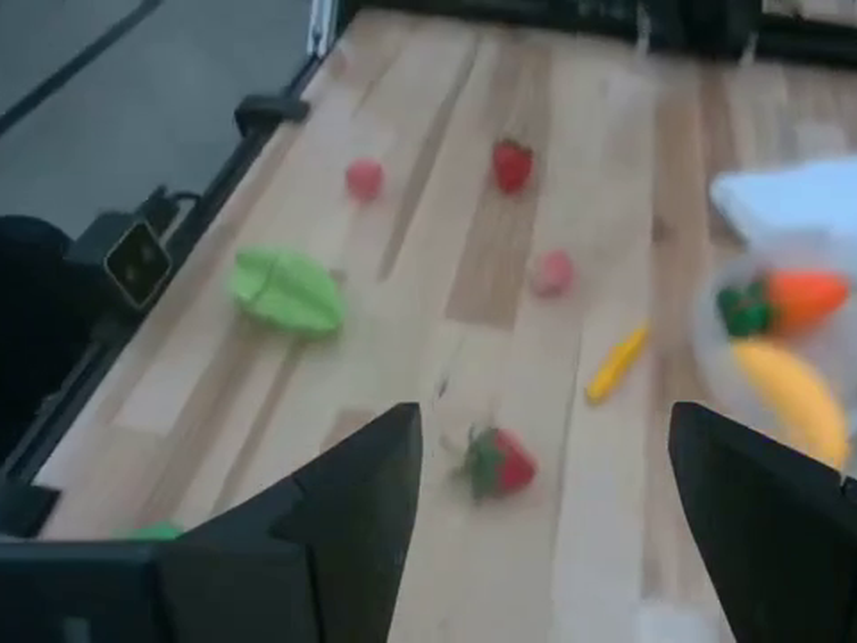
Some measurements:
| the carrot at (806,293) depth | 34.8 cm |
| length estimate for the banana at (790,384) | 7.9 cm |
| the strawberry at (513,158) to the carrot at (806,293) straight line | 22.4 cm |
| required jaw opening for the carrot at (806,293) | 3.4 cm |
